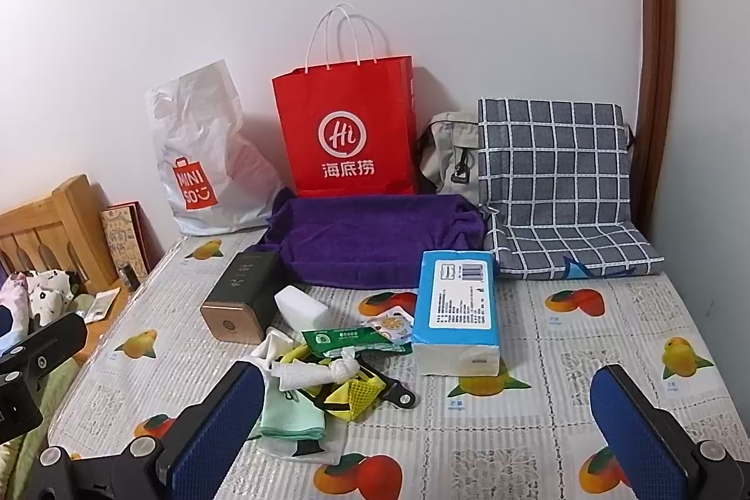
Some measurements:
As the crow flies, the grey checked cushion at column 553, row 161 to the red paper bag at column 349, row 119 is 34.7 cm.
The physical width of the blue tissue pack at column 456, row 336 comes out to 8.7 cm.
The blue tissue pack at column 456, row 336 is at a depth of 38.2 cm.
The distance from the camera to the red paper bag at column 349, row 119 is 61.5 cm.
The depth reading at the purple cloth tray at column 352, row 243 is 62.7 cm.
